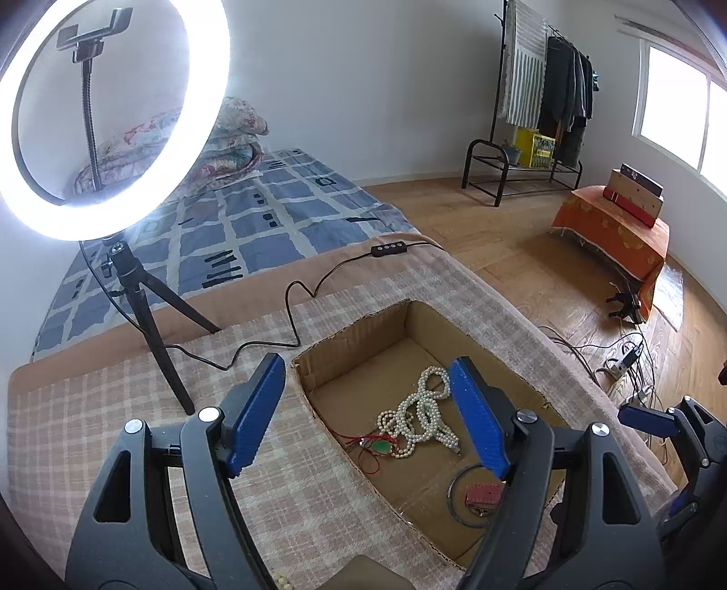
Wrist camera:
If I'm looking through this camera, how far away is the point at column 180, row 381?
26.0 centimeters
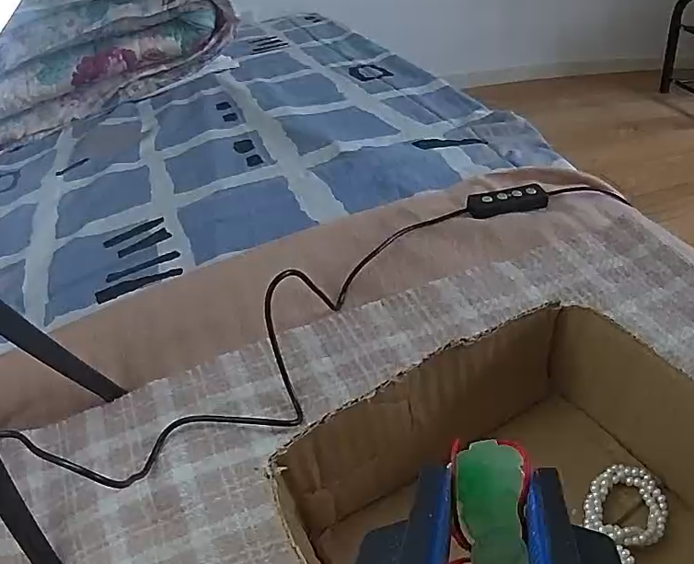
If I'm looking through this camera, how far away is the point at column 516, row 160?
54.7 centimeters
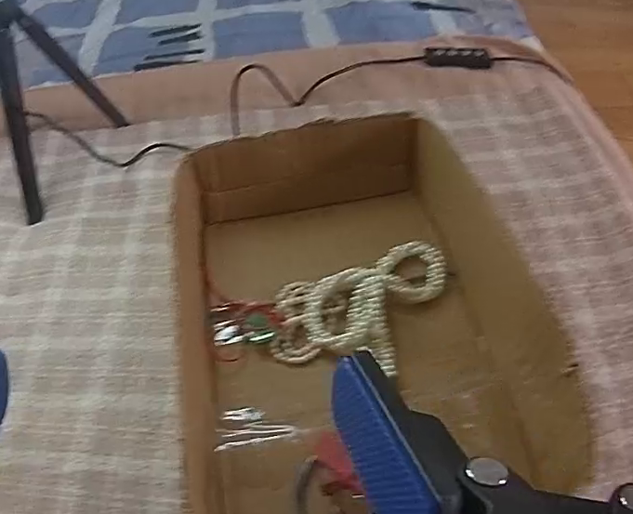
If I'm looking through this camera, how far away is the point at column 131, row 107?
50.7 centimeters
